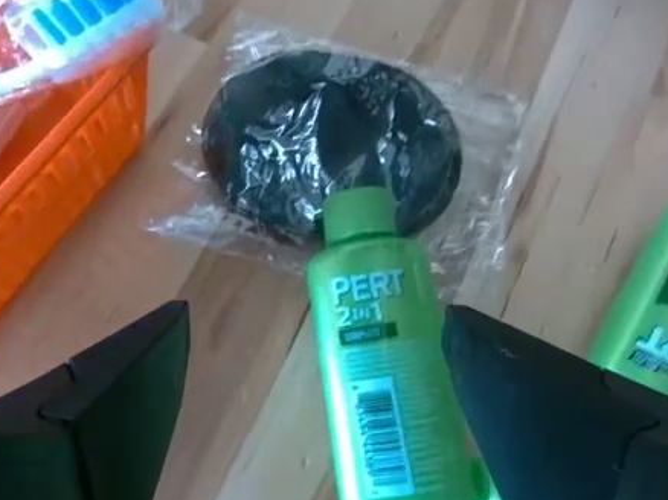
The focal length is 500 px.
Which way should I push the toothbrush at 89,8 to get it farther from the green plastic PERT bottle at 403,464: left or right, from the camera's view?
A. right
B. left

B.

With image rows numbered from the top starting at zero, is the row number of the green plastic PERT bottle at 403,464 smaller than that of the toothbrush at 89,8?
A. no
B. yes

A.

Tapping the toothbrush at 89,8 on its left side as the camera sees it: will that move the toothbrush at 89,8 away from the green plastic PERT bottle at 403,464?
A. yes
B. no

B.

